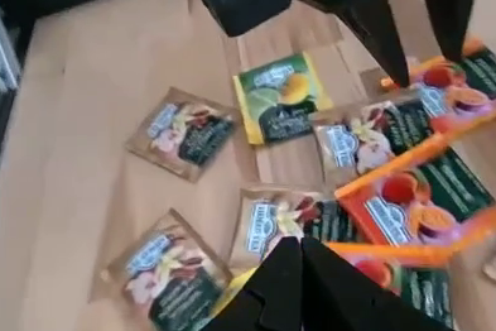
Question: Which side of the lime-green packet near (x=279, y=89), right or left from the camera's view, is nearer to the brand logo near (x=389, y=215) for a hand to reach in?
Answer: right

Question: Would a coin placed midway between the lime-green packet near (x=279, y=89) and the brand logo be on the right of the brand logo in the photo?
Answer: no

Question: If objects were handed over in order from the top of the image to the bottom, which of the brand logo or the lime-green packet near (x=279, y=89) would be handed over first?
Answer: the lime-green packet

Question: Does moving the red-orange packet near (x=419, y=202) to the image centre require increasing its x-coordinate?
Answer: no

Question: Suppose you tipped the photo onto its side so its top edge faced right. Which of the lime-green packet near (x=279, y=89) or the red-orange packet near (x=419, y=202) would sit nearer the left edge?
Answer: the red-orange packet

